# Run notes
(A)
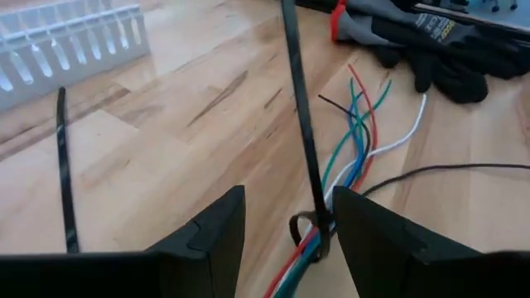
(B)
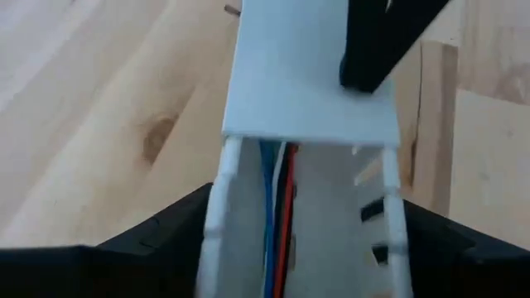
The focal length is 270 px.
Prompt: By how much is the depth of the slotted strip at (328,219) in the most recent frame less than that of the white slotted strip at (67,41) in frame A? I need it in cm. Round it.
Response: 11 cm.

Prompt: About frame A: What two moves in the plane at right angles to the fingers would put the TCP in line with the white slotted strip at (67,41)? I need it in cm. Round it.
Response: Left: 17 cm, up: 7 cm.

